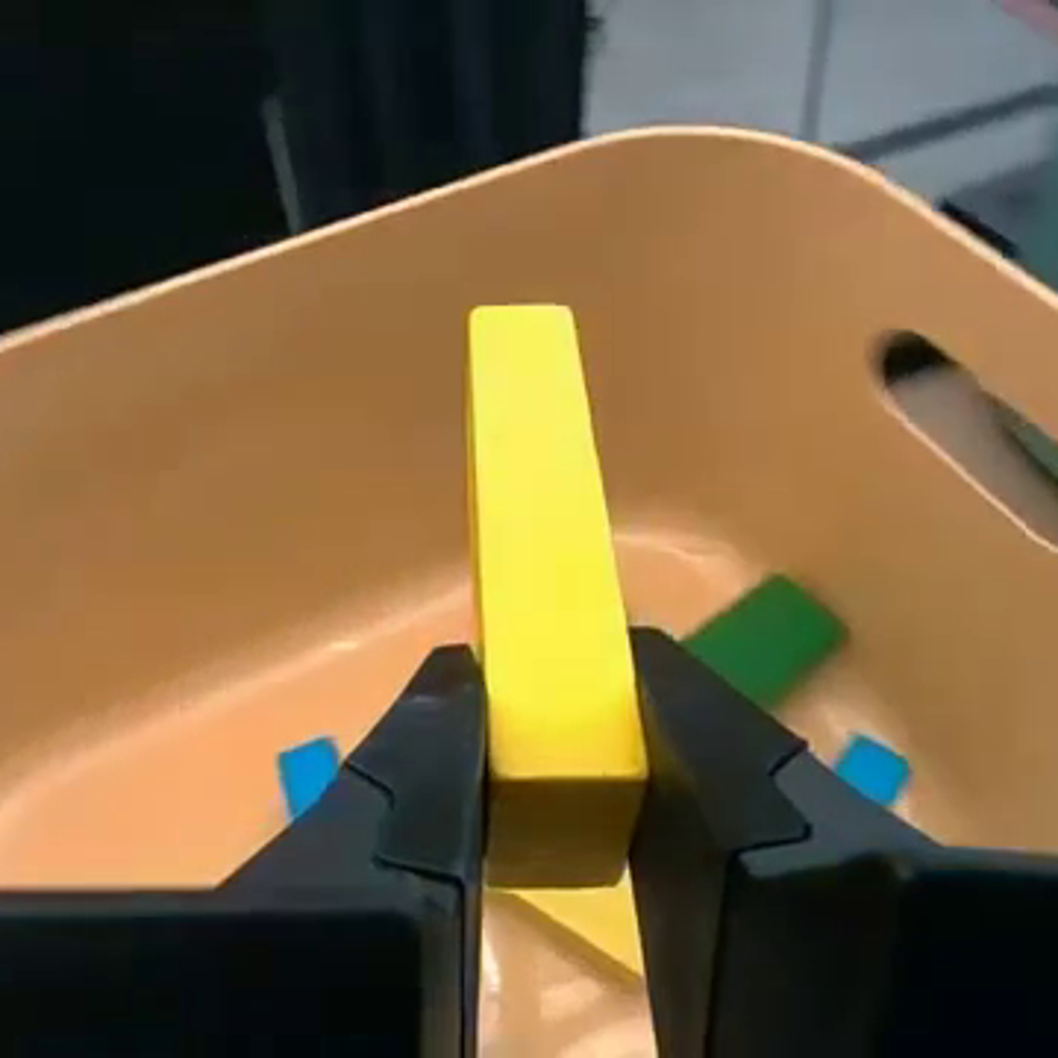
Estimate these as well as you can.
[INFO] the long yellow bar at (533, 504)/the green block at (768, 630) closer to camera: the long yellow bar
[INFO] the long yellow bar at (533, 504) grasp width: 15 millimetres
